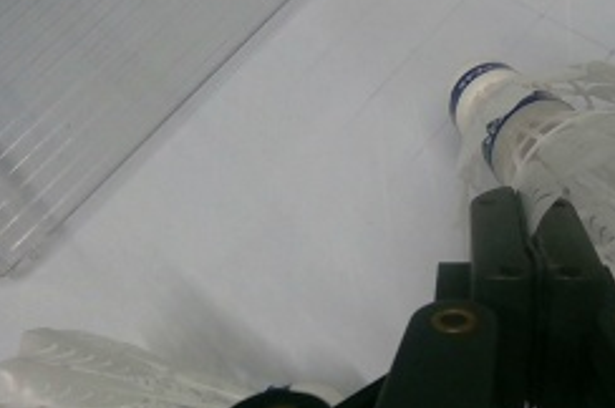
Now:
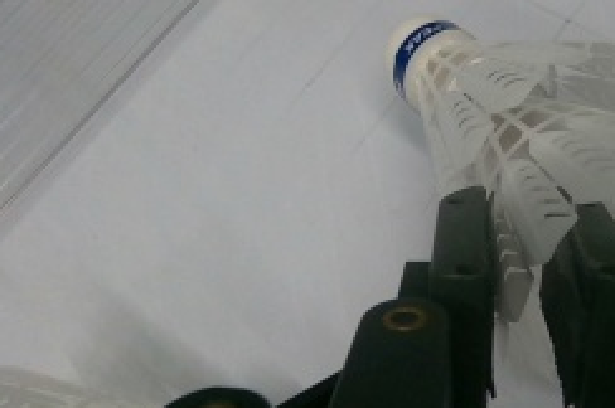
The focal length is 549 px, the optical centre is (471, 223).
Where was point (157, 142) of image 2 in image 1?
[229, 143]
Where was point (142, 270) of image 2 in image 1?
[212, 259]
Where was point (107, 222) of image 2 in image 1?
[180, 214]
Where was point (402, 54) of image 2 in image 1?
[464, 76]
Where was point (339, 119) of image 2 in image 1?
[398, 131]
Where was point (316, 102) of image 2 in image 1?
[377, 114]
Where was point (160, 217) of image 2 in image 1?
[230, 212]
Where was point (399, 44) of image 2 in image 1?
[462, 67]
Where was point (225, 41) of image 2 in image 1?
[295, 55]
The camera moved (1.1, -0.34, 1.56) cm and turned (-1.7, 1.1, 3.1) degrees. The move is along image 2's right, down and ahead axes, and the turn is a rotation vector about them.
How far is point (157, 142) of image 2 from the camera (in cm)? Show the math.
Same point in image 1: (229, 143)
Lens distortion: small
Without the rotation = (229, 143) rotated by (1.7, -1.1, -3.1) degrees = (211, 139)
Disparity in x = 211 − 157 = 54 px
Pixels from centre = 211 − 471 = -260 px
Depth = (focal length × move right − pixels from centre × move ahead) / disparity = (549 × 1.1 − (-260) × 1.56) / 54 = (603.9 − (-405.6)) / 54 = 1009.5 / 54 = 18.7 cm
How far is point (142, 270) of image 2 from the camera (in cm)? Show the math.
Same point in image 1: (212, 259)
Lens distortion: small
Without the rotation = (212, 259) rotated by (1.7, -1.1, -3.1) degrees = (201, 257)
Disparity in x = 201 − 142 = 59 px
Pixels from centre = 201 − 471 = -270 px
Depth = (focal length × move right − pixels from centre × move ahead) / disparity = (549 × 1.1 − (-270) × 1.56) / 59 = (603.9 − (-421.2)) / 59 = 1025.1 / 59 = 17.4 cm
